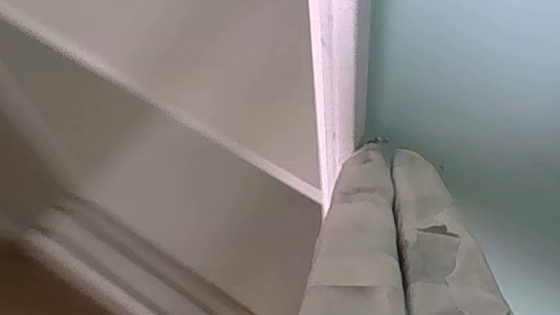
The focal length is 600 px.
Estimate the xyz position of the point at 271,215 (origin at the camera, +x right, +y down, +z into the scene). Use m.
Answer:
(-0.012, 0.087, 0.889)

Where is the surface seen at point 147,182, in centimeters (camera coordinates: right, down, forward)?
(-20.2, 4.1, 94.2)

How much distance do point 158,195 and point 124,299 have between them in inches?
6.59

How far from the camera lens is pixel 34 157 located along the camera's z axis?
0.896 m

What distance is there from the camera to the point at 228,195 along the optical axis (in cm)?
91.6

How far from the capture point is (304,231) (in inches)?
34.25

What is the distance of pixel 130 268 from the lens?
86.6 cm

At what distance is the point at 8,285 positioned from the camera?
0.944m

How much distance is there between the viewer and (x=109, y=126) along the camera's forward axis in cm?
98.8

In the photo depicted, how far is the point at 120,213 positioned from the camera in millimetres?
920

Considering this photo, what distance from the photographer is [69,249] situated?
0.890 meters

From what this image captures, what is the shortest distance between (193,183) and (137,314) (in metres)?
0.213

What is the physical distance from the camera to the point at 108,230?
90.6cm

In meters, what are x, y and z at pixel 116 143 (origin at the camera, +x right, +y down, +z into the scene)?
(-0.261, -0.021, 0.991)

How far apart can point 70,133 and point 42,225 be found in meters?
0.144
